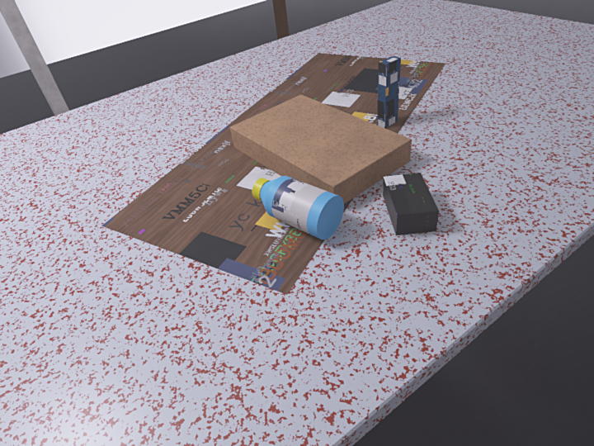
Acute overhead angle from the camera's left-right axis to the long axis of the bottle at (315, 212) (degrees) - 39 degrees
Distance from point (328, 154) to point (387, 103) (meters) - 0.166 m
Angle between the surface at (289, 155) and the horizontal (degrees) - 1 degree
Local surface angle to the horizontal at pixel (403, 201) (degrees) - 0 degrees
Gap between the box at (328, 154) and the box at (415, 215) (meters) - 0.026 m
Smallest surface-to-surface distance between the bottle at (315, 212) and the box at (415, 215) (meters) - 0.058 m
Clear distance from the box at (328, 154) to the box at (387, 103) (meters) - 0.052 m
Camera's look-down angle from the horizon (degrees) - 41 degrees
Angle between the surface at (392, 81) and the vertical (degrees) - 0 degrees
